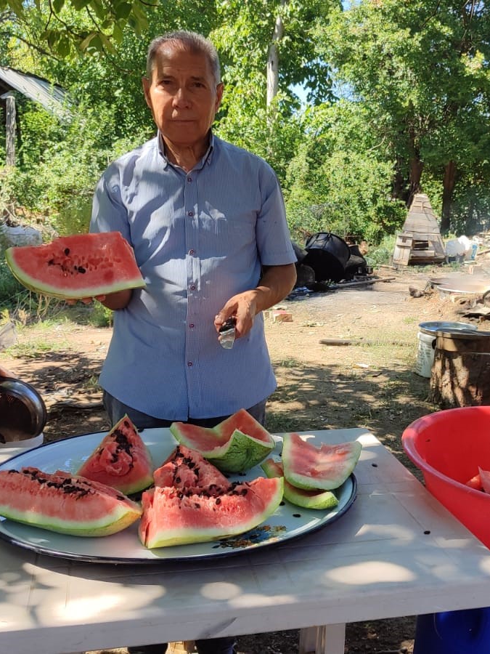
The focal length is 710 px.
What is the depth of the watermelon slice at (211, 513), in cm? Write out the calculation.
Endpoints: (141, 517), (279, 505)
True span ≈ 28.4 cm
Apparent span = √((279 − 141)² + (517 − 505)²) = 139 px
Depth = focal length × true span ÷ apparent span = 710 × 28.4 ÷ 139 = 145.1 cm
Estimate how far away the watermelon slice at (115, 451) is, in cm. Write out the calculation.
Endpoints: (128, 417), (81, 476)
True span ≈ 18.6 cm
Apparent span = √((128 − 81)² + (476 − 417)²) = 75 px
Depth = focal length × true span ÷ apparent span = 710 × 18.6 ÷ 75 = 176.1 cm
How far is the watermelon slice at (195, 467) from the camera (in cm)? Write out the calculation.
Endpoints: (154, 474), (231, 484)
True span ≈ 18.3 cm
Apparent span = √((231 − 154)² + (484 − 474)²) = 78 px
Depth = focal length × true span ÷ apparent span = 710 × 18.3 ÷ 78 = 166.6 cm
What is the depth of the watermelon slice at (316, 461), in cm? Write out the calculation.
Endpoints: (281, 457), (359, 457)
True span ≈ 19.5 cm
Apparent span = 359 − 281 = 78 px
Depth = focal length × true span ÷ apparent span = 710 × 19.5 ÷ 78 = 177.5 cm
